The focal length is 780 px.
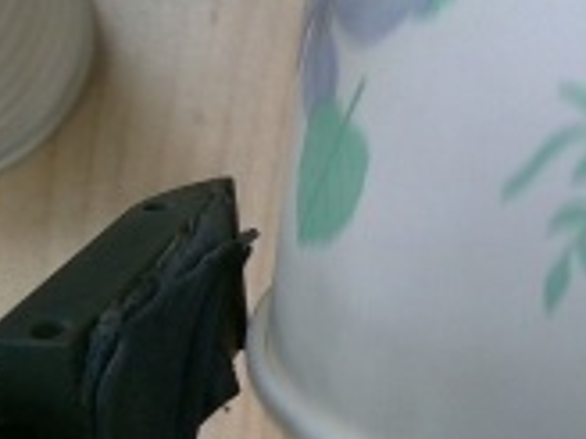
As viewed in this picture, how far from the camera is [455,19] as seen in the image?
0.205 feet

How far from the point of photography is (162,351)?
8.1 centimetres

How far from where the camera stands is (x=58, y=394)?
0.070 m

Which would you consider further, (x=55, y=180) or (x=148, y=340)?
(x=55, y=180)

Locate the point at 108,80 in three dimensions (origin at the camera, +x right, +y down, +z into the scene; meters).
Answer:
(-0.041, -0.032, 0.192)

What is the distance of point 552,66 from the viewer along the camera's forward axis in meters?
0.059

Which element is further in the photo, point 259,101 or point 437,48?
point 259,101

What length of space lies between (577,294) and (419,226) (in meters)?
0.015

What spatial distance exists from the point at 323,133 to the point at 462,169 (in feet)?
0.050

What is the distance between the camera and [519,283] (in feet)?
0.209

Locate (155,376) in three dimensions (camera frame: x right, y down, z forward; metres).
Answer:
(-0.013, 0.015, 0.080)

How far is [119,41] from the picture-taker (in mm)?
194

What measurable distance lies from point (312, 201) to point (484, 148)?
0.019 meters

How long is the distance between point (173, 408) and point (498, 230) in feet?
0.132

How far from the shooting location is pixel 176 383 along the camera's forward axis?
85mm

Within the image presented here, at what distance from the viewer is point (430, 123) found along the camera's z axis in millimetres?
65

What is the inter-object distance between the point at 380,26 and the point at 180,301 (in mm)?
36

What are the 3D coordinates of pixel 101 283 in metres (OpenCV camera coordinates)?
(-0.017, 0.006, 0.079)

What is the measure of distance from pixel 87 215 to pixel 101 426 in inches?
4.71

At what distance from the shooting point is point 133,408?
0.076 metres
